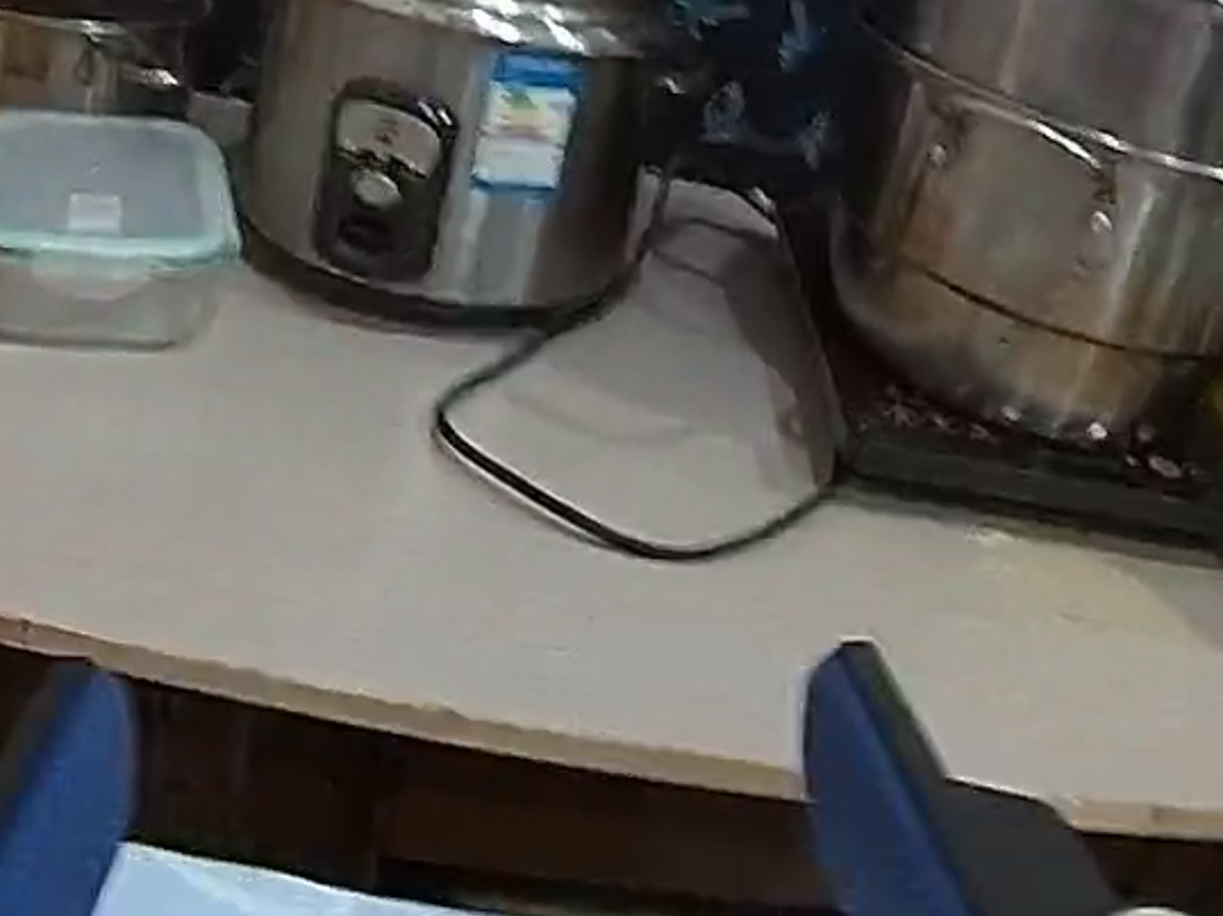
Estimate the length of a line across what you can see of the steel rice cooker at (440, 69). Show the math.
True span ≈ 24.0 cm
Endpoints: (261, 53), (678, 92)
Span in the image = √((678 - 261)² + (92 - 53)²) = 419 px
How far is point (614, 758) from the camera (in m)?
0.517
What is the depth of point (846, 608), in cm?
62.0
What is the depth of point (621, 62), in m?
0.761
